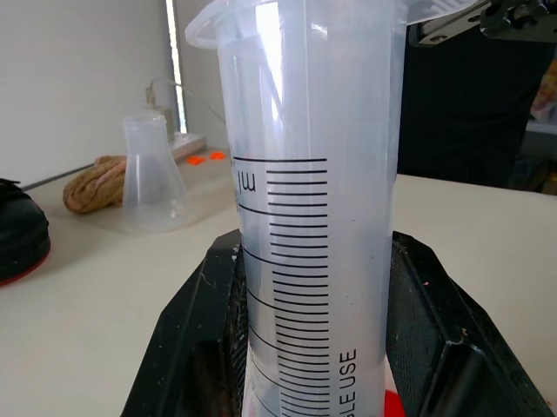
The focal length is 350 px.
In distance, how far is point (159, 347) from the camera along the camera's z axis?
6.0 centimetres

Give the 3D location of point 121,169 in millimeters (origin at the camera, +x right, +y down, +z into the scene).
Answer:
(-207, -54, 454)

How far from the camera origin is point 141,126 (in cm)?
38.7

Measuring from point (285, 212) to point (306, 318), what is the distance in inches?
0.99

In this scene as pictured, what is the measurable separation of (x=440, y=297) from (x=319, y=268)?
0.02 metres

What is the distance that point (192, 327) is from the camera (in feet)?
0.20

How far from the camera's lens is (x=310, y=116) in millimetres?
65

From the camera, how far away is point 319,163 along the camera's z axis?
0.07 m

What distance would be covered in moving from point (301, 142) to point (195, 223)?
1.268 feet

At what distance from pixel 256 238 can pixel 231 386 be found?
0.03 m

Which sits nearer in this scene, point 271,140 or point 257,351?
point 271,140

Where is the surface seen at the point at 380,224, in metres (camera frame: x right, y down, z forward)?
(0.022, 0.003, 0.072)

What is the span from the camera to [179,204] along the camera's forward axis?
0.43 metres

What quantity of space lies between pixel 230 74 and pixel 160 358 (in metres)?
0.06

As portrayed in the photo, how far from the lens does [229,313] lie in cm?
6.4

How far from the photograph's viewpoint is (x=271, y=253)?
0.07 metres

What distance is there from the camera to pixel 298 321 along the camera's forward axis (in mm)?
77

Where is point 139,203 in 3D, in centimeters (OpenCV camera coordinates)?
(-16.2, -0.8, 40.5)

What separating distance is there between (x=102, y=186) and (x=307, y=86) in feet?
1.46
